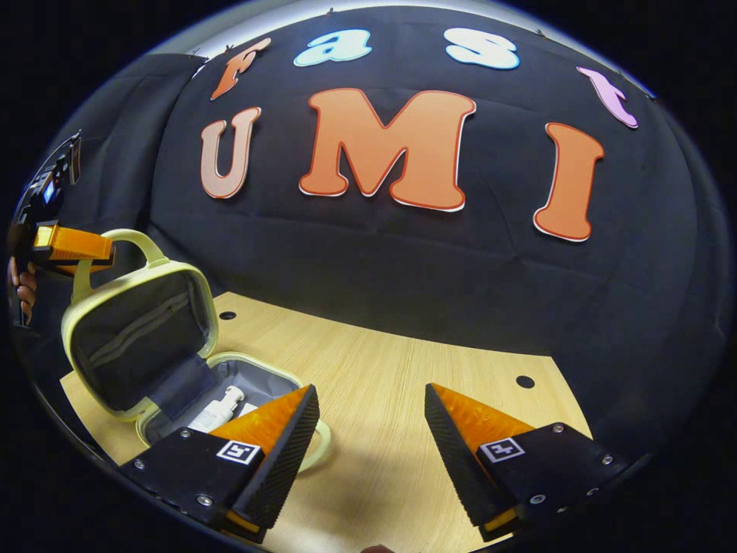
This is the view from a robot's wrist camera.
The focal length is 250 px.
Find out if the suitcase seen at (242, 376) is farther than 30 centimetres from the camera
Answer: Yes
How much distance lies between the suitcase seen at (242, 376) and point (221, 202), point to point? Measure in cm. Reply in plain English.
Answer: approx 52.4 centimetres
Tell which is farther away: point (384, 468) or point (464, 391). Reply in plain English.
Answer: Point (464, 391) is farther.
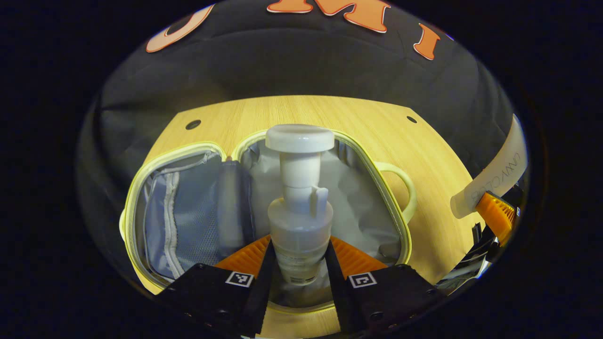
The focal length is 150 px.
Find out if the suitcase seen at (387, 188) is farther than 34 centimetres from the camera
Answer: No
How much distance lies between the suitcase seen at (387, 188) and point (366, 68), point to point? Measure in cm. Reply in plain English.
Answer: approx 49.3 centimetres
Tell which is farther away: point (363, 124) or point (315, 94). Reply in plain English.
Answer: Point (315, 94) is farther.
